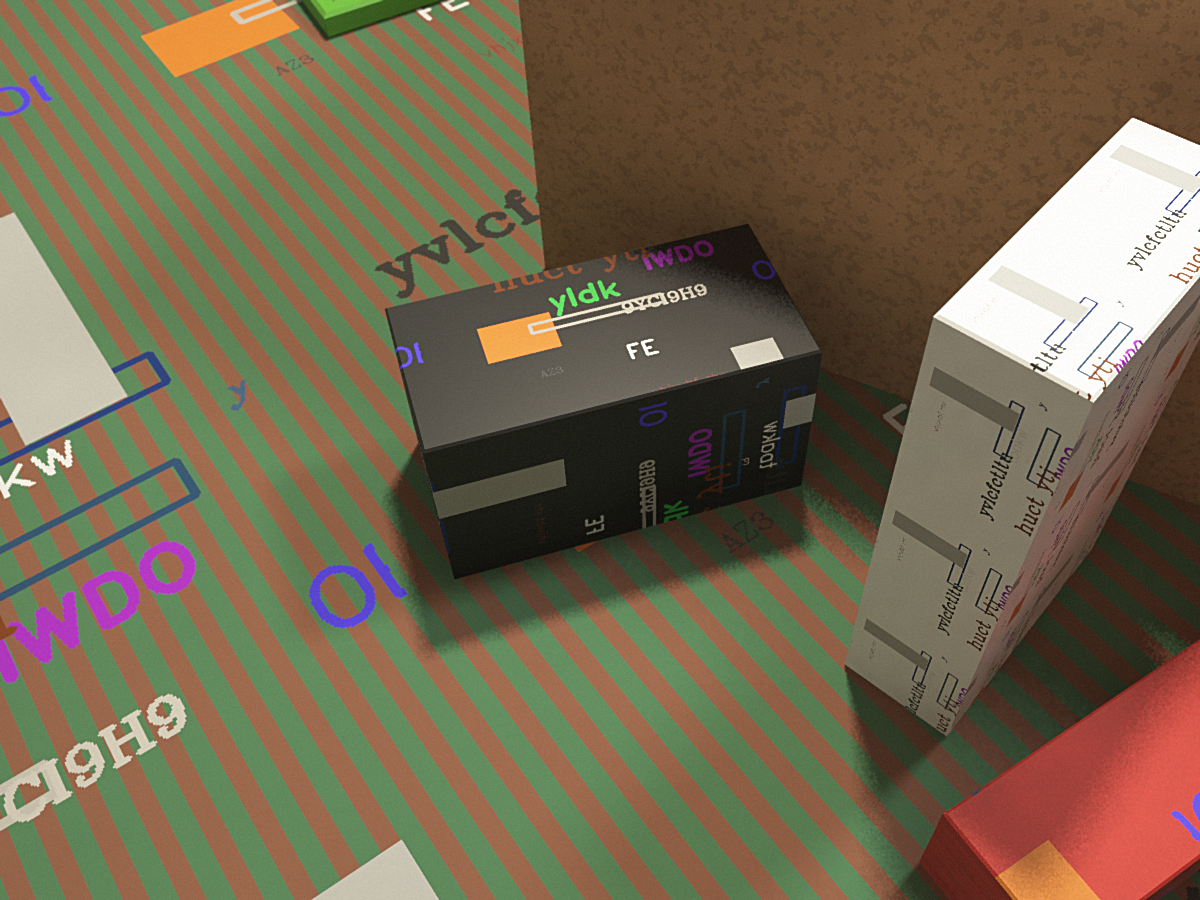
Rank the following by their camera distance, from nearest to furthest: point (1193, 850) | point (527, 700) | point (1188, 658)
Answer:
point (1193, 850) → point (1188, 658) → point (527, 700)

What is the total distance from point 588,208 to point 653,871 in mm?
246

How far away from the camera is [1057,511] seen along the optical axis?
11.34 inches

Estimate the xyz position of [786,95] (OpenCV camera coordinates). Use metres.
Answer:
(0.059, -0.112, 0.379)

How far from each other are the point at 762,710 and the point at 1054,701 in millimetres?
91

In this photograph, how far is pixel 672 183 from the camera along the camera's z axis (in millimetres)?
431

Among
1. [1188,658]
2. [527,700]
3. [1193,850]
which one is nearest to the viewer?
[1193,850]

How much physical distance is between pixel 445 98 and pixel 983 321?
0.385m

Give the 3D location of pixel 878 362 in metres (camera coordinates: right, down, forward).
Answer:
(0.103, -0.032, 0.444)

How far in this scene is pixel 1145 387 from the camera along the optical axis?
0.958 ft

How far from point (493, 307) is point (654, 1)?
10.9cm

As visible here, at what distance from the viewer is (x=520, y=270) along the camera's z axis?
19.75 inches

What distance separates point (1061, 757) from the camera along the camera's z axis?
0.322m

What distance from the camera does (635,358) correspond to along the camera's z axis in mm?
372

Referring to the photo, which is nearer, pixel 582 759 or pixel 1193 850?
pixel 1193 850

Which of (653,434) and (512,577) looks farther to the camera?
(512,577)

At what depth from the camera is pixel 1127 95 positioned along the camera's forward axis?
12.75 inches

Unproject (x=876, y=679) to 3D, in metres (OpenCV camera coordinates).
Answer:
(0.086, 0.072, 0.374)

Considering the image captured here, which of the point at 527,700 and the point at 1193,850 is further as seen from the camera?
the point at 527,700

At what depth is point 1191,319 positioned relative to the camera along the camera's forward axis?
291mm

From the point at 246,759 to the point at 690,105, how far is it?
0.255 m

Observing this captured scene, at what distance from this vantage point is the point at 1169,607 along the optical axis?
15.40 inches

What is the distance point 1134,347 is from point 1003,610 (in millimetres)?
86
